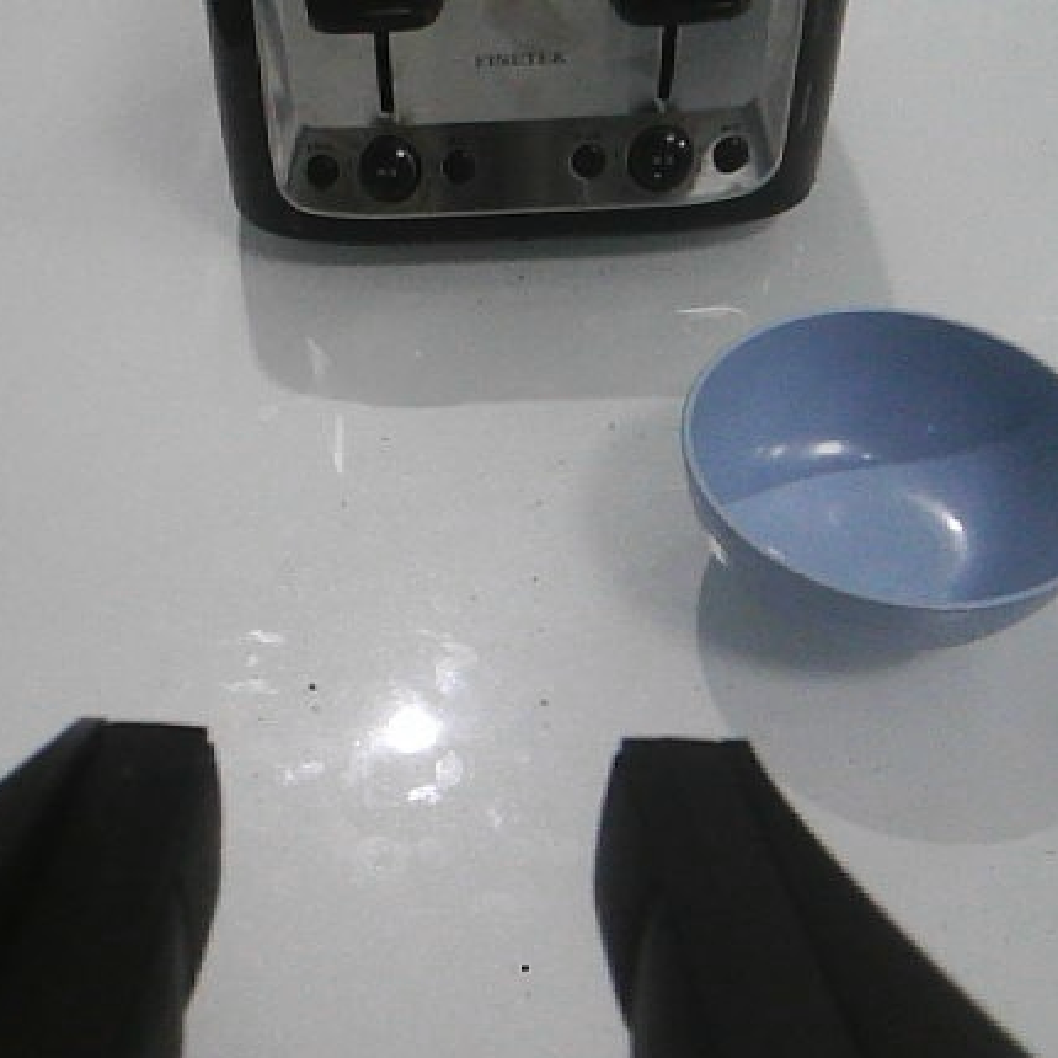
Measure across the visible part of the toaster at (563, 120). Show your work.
True span ≈ 25.5 cm
Edge pixels: (222, 120), (825, 120)
Span in the image = 825 - 222 = 603 px
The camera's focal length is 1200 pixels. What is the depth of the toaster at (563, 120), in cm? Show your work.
Depth = focal length · true span / span in the image = 1200 · 25.5 / 603 = 50.7 cm
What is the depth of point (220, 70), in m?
0.501
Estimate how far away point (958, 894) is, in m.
0.352
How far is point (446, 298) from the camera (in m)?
0.540
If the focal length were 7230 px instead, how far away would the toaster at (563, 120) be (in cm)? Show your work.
Depth = focal length · true span / span in the image = 7230 · 25.5 / 603 = 305.7 cm
